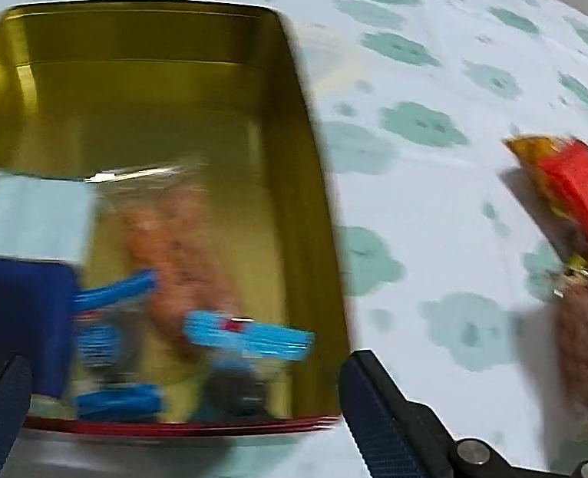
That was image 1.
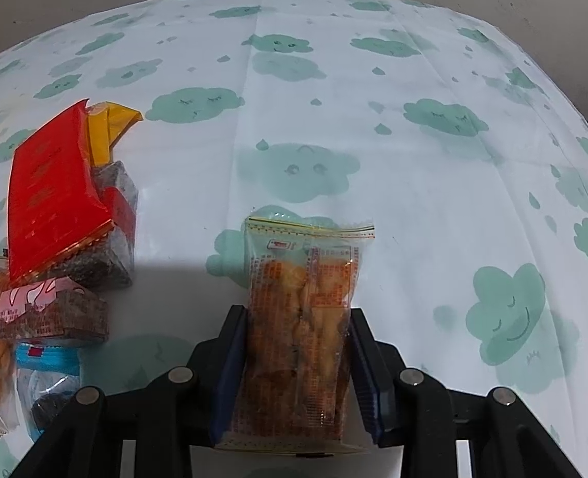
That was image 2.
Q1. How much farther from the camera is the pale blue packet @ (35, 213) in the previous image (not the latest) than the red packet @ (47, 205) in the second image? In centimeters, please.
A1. 8.3

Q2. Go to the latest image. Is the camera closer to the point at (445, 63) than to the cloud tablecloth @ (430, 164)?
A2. no

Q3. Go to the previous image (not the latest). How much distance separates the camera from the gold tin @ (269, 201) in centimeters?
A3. 24.9

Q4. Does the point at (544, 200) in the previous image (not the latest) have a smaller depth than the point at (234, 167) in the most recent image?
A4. no

